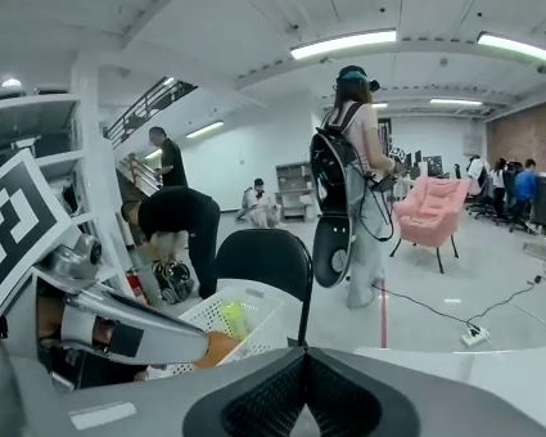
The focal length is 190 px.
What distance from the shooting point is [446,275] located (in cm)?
128.1

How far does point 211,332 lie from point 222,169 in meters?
5.102

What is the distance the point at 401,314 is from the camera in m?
1.036

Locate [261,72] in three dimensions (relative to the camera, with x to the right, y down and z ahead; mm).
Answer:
(-262, -2422, 2965)

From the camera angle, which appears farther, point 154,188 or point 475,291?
point 154,188

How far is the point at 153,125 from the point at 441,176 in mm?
6183

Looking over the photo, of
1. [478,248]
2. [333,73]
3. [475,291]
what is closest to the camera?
[475,291]

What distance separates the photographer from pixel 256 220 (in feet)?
12.012

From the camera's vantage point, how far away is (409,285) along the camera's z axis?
1.300 m

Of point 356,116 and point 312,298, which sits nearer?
point 356,116

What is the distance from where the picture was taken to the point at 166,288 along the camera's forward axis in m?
1.681

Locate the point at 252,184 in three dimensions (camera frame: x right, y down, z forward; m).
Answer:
(-0.514, -0.844, 4.898)

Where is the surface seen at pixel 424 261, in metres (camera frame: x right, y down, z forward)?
(1.564, 0.405, 1.605)

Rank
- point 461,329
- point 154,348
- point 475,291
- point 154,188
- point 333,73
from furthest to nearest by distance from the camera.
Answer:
point 154,188
point 333,73
point 475,291
point 461,329
point 154,348

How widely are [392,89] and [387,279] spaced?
4470 mm

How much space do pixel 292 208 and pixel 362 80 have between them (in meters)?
3.553

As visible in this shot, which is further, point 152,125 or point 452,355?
point 152,125

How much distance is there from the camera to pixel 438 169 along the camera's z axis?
7.561 ft

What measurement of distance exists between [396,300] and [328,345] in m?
0.660

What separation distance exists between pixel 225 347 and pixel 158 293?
1566 millimetres

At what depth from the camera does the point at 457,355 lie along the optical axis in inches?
12.44

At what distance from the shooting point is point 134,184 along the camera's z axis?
507.3cm

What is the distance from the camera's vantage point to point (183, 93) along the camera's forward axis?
361.6cm
